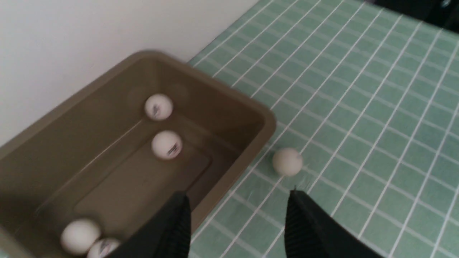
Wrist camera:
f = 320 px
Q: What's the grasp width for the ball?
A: 4.1 centimetres
